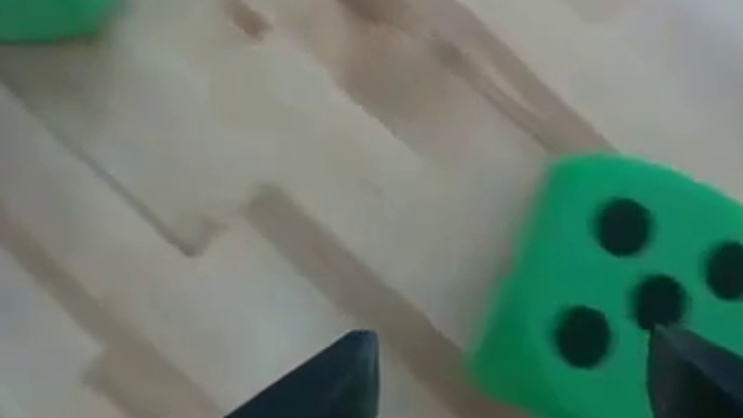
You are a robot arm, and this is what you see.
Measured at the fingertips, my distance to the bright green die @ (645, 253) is 0.096 metres.
